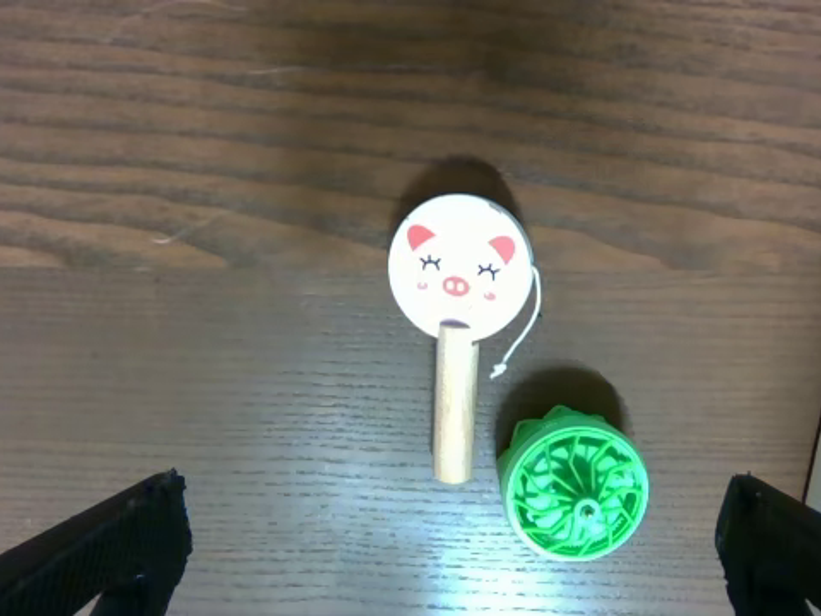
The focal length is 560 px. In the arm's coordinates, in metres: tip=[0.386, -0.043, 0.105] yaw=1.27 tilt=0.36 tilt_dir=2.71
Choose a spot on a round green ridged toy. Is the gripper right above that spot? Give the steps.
Round green ridged toy: pixel (573, 488)
Spot straight below the gripper: (428, 367)
Error right in the image ≈ 0.050 m
Error up in the image ≈ -0.037 m
Image right, in the arm's axes = (cos(yaw), sin(yaw)) = (cos(1.27), sin(1.27)) = (0.296, 0.955)
Image up, in the arm's axes = (-sin(yaw), cos(yaw)) = (-0.955, 0.296)
Move = error right · image right + error up · image up = 0.050 · (0.296, 0.955) + (-0.037) · (-0.955, 0.296) = (0.050, 0.037) m
Target = tip + move = (0.386, -0.043) + (0.050, 0.037) = (0.436, -0.006) m
Length of the move = √(0.050² + 0.037²) = 0.062 m
Lined up (within 0.02 m)? 0.062 ≥ 0.02, so no
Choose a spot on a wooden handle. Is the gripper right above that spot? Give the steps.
Wooden handle: pixel (448, 332)
Spot straight below the gripper: (428, 367)
Error right in the image ≈ 0.007 m
Error up in the image ≈ 0.016 m
Image right, in the arm's axes = (cos(yaw), sin(yaw)) = (cos(1.27), sin(1.27)) = (0.296, 0.955)
Image up, in the arm's axes = (-sin(yaw), cos(yaw)) = (-0.955, 0.296)
Move = error right · image right + error up · image up = 0.007 · (0.296, 0.955) + 0.016 · (-0.955, 0.296) = (-0.013, 0.011) m
Target = tip + move = (0.386, -0.043) + (-0.013, 0.011) = (0.373, -0.032) m
Length of the move = √((-0.013)² + 0.011²) = 0.017 m
Lined up (within 0.02 m)? 0.017 < 0.02, so yes
